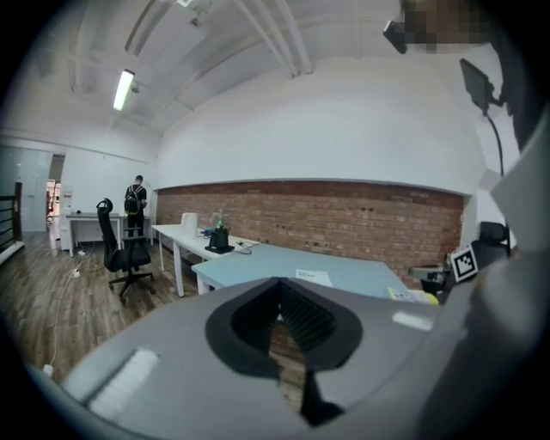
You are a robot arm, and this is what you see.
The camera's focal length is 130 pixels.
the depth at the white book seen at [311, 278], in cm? 65.1 cm.
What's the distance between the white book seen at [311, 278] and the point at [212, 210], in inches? 59.4 in.
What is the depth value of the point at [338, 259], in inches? 37.4 in.
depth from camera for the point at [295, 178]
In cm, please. 108.7 cm.
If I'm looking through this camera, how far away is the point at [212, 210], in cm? 165.6 cm.
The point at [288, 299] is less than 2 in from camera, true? No.
